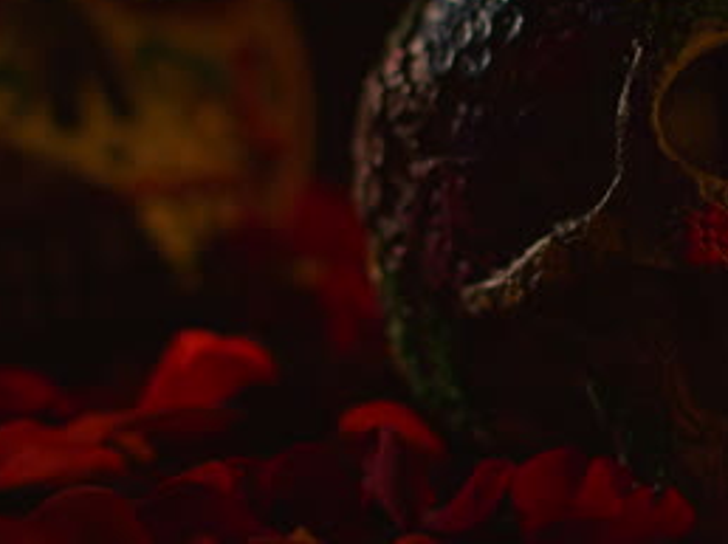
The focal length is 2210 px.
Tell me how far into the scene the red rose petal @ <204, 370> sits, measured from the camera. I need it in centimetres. Looks like 57.4 centimetres.
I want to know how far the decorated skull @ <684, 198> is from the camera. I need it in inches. Around 19.2 inches.
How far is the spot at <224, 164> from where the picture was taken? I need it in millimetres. It's about 796 millimetres away.
